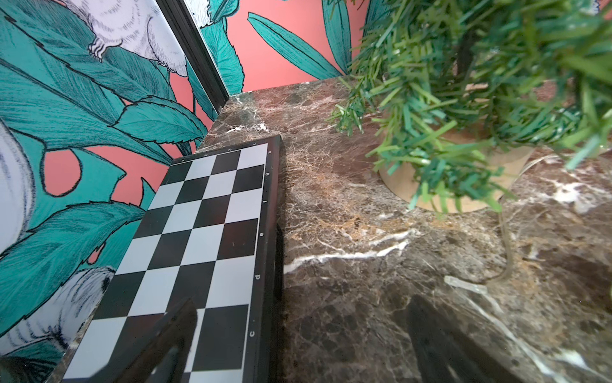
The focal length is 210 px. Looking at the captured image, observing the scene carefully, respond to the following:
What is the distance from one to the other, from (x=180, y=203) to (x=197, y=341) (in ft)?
0.409

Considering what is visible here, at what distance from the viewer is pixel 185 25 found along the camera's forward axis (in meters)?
0.370

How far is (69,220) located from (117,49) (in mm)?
211

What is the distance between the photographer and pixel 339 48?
0.372 meters

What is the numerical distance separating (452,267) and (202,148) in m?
0.330

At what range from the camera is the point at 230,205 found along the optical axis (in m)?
0.200

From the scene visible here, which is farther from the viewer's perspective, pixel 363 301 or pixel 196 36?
pixel 196 36

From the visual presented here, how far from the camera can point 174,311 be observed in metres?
0.082

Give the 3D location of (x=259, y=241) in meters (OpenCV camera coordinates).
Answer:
(-0.032, 0.041, 0.167)

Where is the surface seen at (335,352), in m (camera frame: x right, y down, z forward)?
(0.023, 0.100, 0.137)

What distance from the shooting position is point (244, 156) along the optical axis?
9.58 inches

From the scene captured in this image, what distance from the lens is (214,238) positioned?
0.589 ft

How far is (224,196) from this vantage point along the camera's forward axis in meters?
0.209

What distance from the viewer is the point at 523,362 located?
0.116 meters

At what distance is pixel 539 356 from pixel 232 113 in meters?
0.413

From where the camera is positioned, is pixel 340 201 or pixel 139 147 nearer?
pixel 340 201

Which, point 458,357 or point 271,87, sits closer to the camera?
point 458,357
